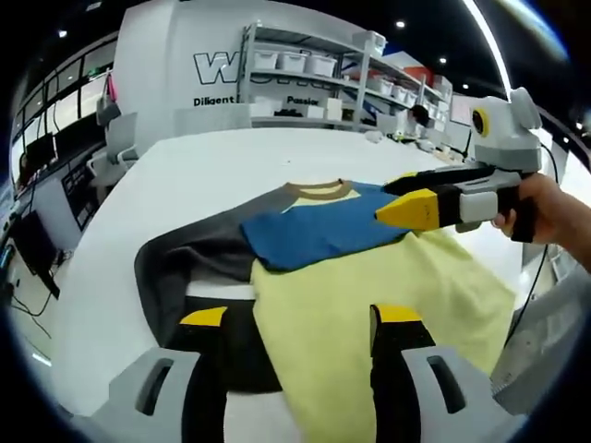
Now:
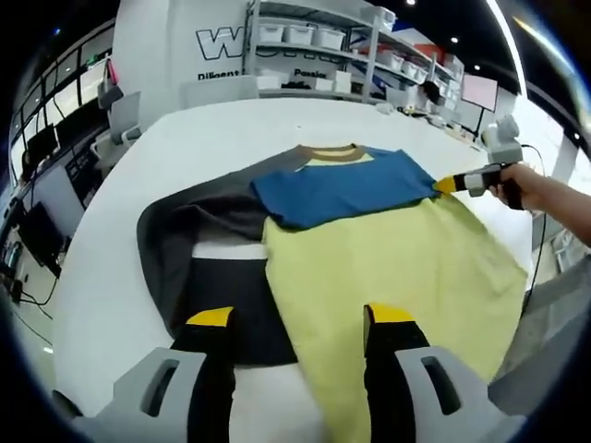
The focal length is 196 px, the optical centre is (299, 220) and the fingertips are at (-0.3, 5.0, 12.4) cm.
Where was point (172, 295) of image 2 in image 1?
[169, 331]
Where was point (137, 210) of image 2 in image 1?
[133, 245]
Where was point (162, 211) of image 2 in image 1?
[158, 252]
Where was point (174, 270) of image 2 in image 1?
[170, 308]
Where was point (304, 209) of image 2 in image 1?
[289, 252]
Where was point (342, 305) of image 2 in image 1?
[324, 342]
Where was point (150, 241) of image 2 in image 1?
[147, 281]
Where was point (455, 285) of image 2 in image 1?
[438, 316]
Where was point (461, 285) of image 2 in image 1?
[444, 316]
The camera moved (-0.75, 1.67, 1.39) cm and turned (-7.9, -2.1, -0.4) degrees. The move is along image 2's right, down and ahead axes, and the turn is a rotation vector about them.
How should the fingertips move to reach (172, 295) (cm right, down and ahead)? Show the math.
Match in image 1: (169, 331)
Lens distortion: too large to triangulate
Depth by eye ≈ 11.9 cm
Right of the camera ≈ -9.8 cm
Down from the camera ≈ 5.7 cm
Offset = (right, down, depth) − fingertips = (-9.8, 5.7, 11.9) − (-0.3, 5.0, 12.4) = (-9.5, 0.7, -0.5) cm
Between the fingers? no
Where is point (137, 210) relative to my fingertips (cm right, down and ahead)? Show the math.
Match in image 1: (133, 245)
Lens distortion: too large to triangulate
Depth by eye ≈ 19.9 cm
Right of the camera ≈ -22.2 cm
Down from the camera ≈ -1.4 cm
Offset = (right, down, depth) − fingertips = (-22.2, -1.4, 19.9) − (-0.3, 5.0, 12.4) = (-21.9, -6.4, 7.5) cm
Between the fingers? no
